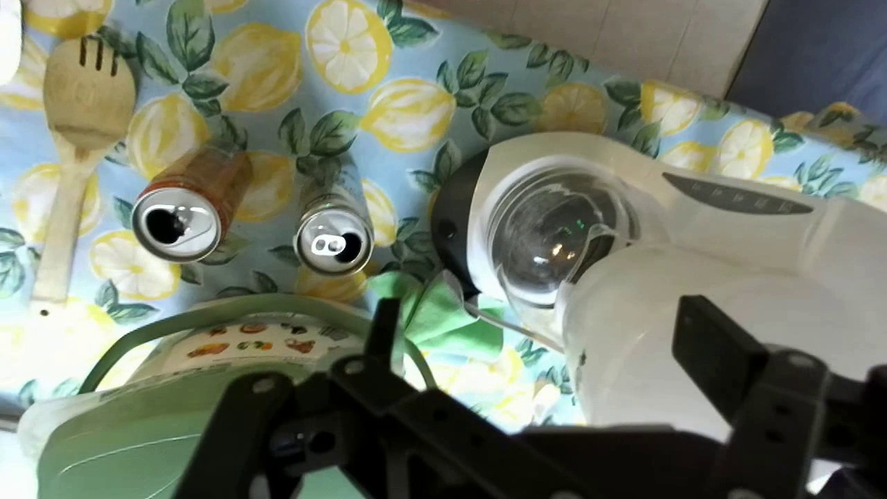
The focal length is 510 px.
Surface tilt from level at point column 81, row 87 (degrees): 1
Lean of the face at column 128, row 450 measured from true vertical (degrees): 67
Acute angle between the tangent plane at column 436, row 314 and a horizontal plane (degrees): 22
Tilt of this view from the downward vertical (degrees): 27
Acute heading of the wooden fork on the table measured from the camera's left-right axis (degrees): 70
